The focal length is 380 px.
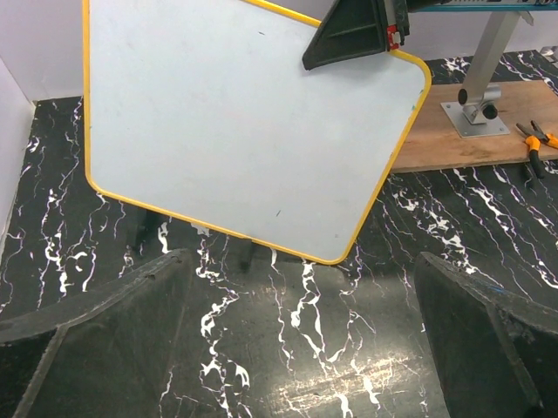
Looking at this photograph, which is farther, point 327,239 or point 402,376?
point 327,239

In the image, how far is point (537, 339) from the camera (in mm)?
68

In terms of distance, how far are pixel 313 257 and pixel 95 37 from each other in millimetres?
347

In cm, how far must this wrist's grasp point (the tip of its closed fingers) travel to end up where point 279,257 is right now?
37.0

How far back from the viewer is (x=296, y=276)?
0.498 m

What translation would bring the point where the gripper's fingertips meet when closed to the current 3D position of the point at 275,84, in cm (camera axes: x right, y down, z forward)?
(-1.2, -14.7, 24.0)

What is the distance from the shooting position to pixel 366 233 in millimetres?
539

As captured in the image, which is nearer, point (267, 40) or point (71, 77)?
point (267, 40)

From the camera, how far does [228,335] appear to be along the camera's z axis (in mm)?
450

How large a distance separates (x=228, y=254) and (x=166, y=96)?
218 mm

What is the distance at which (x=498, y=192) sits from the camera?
589mm

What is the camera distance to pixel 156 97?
0.416 m

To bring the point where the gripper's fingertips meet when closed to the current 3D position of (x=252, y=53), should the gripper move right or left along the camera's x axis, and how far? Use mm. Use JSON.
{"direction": "left", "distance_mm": 35}

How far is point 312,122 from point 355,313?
9.44 inches

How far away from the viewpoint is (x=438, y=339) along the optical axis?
0.120 metres

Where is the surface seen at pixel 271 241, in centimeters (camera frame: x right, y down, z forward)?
(-0.9, 4.2, 49.2)

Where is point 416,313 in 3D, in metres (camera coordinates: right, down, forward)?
(0.175, 0.132, 0.465)

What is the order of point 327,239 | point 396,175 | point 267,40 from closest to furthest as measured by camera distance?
point 267,40 → point 327,239 → point 396,175

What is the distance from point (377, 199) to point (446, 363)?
0.481 meters

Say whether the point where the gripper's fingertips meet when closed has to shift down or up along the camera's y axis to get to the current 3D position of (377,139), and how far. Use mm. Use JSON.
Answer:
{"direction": "up", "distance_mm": 94}

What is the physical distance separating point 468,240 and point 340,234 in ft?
0.691

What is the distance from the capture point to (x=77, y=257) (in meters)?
0.515

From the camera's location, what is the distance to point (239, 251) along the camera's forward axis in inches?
20.53

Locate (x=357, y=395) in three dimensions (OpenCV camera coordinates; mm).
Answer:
(87, 206, 407)

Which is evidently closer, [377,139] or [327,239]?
[377,139]

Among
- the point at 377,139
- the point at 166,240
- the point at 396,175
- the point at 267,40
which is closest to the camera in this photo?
the point at 267,40

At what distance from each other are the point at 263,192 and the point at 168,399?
0.250 m
